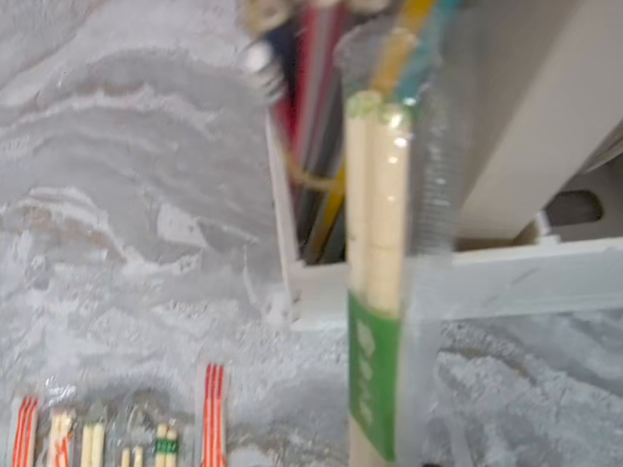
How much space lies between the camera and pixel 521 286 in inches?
9.08

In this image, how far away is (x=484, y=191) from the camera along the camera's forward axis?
0.554 ft

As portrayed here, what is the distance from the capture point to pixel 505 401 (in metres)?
0.267

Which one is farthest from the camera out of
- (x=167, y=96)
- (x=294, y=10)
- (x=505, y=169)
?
(x=167, y=96)

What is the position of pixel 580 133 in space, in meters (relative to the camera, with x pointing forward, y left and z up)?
(0.146, -0.063, 0.024)

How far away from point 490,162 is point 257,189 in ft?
0.547

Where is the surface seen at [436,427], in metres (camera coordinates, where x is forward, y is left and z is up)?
(0.261, -0.053, -0.083)

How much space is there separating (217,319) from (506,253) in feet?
0.475

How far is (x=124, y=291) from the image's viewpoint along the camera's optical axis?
0.278 m

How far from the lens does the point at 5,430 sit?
24.7 centimetres

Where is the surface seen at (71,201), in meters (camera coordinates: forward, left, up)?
(0.296, 0.153, 0.019)

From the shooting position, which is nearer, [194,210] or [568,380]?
[568,380]

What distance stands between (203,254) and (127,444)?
0.103m

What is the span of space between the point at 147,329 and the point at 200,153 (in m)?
0.107

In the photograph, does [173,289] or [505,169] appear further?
[173,289]

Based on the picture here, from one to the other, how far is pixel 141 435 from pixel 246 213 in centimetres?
12.7

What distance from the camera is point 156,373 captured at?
0.861 ft

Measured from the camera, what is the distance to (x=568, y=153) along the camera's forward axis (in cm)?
15.4

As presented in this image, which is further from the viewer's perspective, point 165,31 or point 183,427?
point 165,31

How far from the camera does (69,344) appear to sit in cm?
26.6

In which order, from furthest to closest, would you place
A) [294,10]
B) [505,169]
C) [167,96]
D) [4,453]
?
1. [167,96]
2. [4,453]
3. [505,169]
4. [294,10]

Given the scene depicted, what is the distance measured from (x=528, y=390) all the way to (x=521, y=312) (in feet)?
0.108

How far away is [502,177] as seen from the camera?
0.532 ft
